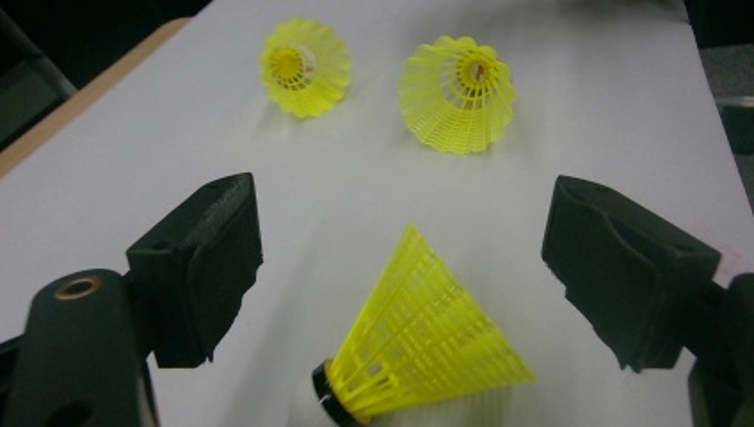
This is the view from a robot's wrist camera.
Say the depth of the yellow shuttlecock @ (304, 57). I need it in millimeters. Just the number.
285
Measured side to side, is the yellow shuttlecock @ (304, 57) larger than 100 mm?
Nope.
